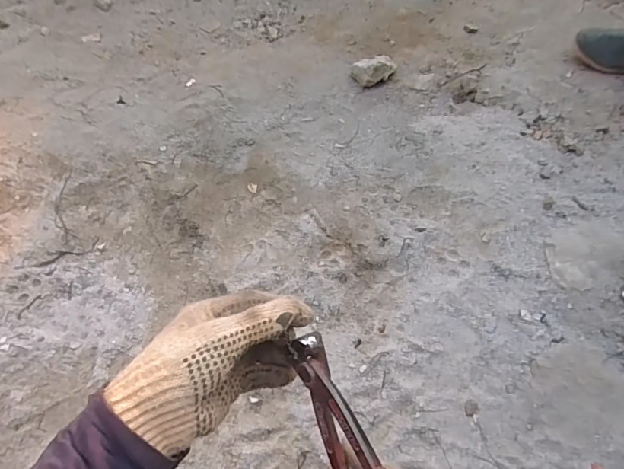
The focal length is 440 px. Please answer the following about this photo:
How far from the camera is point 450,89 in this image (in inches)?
41.76

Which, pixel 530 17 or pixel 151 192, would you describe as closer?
pixel 151 192

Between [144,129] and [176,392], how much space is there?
2.789ft

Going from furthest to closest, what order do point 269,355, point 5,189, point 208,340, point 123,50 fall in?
point 123,50, point 5,189, point 269,355, point 208,340

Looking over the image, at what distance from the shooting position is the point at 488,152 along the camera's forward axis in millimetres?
931

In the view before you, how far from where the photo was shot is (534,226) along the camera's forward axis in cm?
82.6

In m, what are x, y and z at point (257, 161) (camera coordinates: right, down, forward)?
(-0.118, -0.159, 0.964)

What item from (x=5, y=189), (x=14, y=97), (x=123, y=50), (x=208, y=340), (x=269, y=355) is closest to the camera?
(x=208, y=340)

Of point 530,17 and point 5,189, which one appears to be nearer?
point 5,189

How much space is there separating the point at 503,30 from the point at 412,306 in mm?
865

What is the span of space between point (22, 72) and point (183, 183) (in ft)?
1.94

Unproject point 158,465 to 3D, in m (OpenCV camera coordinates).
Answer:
(-0.097, 0.145, 0.280)

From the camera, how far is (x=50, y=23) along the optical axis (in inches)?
50.16

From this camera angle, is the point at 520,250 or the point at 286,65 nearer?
the point at 520,250

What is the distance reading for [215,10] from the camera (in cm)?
134.5

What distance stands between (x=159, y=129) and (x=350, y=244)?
20.34 inches

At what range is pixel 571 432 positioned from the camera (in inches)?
24.79

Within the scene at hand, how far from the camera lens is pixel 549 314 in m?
0.71

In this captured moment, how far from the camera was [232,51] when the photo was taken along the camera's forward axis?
4.011 ft

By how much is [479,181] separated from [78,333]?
2.587 ft

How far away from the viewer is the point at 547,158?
2.991 ft

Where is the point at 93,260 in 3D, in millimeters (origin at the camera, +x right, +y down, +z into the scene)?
(-403, 47, 820)

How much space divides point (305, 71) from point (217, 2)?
0.46 metres
